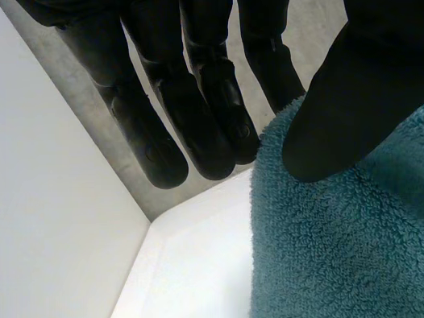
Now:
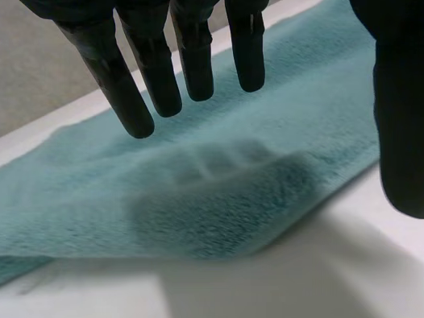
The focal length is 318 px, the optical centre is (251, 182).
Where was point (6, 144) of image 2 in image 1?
[197, 208]
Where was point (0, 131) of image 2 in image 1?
[189, 194]
